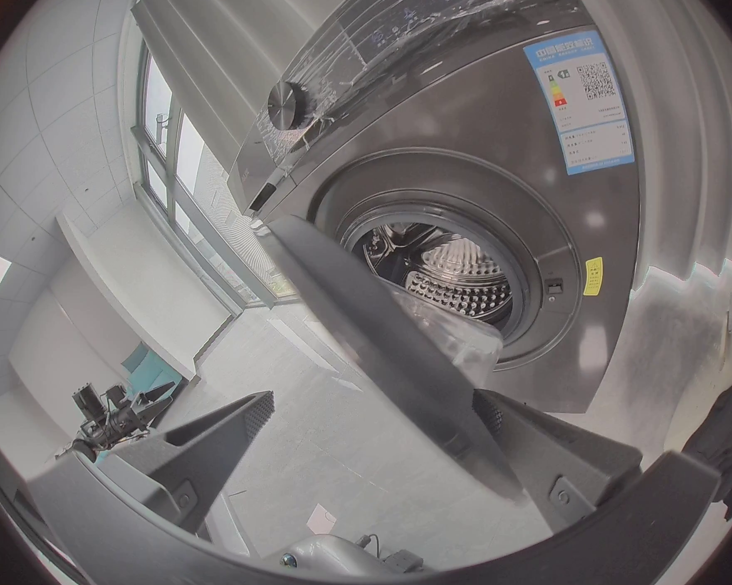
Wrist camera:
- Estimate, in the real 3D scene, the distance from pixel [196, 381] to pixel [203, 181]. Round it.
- 241 cm
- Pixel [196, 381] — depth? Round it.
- 229 cm
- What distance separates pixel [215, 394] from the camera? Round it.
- 174 cm
